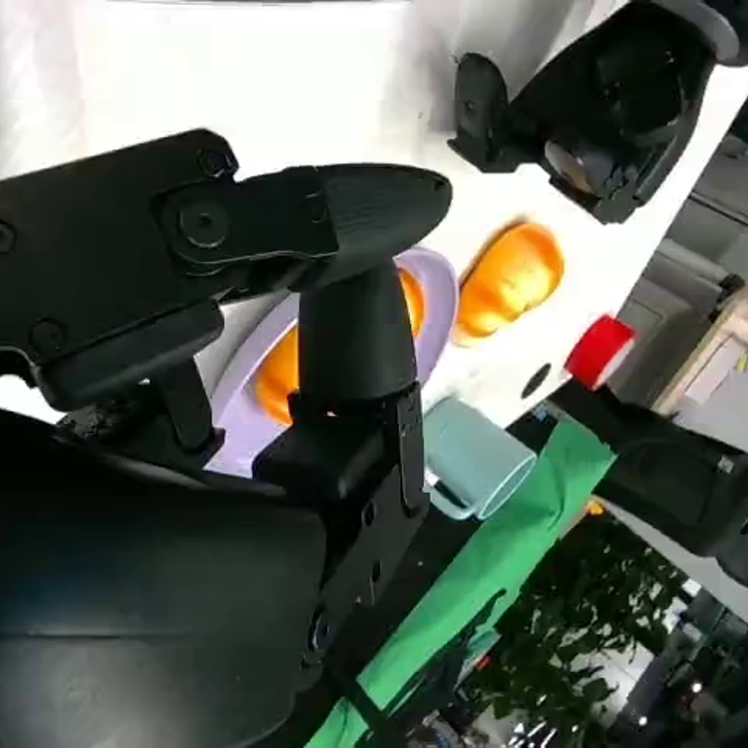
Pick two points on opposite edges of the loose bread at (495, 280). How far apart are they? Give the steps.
Physical size: about 5.4 cm
Opposite edges: (475, 260), (526, 311)
Size in the image = sqrt((526 - 475)^2 + (311 - 260)^2) = 72 px
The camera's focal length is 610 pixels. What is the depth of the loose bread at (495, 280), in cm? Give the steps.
Distance from the camera = focal length * physical size / size in the image = 610 * 5.4 / 72 = 45.8 cm
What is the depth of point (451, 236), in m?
0.390
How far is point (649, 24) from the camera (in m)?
0.258
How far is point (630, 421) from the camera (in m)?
1.630
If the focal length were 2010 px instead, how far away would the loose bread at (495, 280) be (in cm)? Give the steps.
Distance from the camera = focal length * physical size / size in the image = 2010 * 5.4 / 72 = 150.8 cm
